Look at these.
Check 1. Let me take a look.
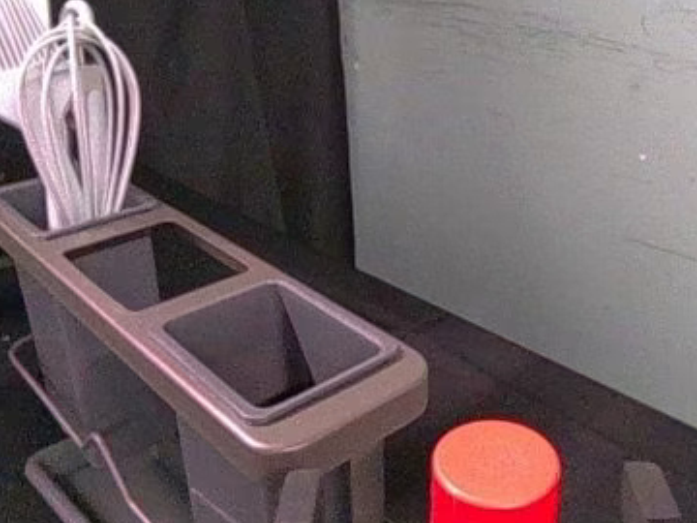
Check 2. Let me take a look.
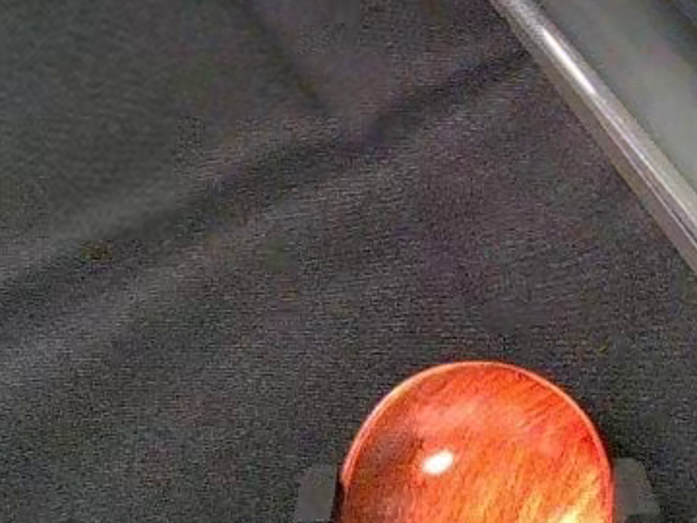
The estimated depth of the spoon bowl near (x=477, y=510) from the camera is 7 inches.
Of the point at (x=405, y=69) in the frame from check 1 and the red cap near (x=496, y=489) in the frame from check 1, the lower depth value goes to the red cap near (x=496, y=489) in the frame from check 1.
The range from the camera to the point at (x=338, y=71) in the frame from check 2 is 10 inches.
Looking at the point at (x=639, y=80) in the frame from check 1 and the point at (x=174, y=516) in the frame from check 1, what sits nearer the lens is the point at (x=174, y=516) in the frame from check 1.
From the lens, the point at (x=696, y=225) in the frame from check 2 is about 8 inches away.
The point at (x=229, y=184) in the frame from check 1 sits 44 inches from the camera.
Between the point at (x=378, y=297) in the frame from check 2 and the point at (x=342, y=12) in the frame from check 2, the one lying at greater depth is the point at (x=342, y=12) in the frame from check 2.
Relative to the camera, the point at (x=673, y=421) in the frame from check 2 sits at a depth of 8 inches.
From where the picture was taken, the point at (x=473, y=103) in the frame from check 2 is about 10 inches away.
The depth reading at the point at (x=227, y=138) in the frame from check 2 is 10 inches.
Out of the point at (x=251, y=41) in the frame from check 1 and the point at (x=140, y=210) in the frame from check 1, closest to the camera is the point at (x=140, y=210) in the frame from check 1.
